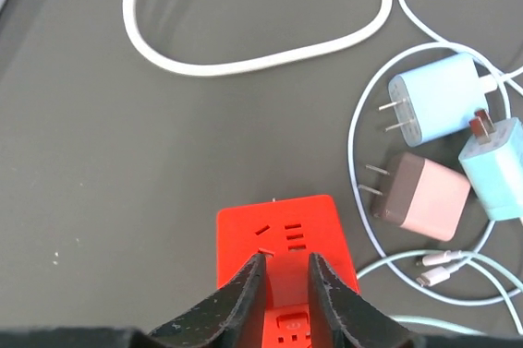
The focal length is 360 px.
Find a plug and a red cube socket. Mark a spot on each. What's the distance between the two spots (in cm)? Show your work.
Plug: at (502, 167), depth: about 18.8 cm
Red cube socket: at (286, 230), depth: about 16.5 cm
Offset in the image plane: about 11.6 cm
Depth offset = 18.8 - 16.5 = 2.3 cm
Distance = sqrt(offset in the image plane^2 + depth offset^2) = sqrt(11.6^2 + 2.3^2) = 11.8 cm
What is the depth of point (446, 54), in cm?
22.8
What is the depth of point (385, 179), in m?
0.216
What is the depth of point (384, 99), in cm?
22.6
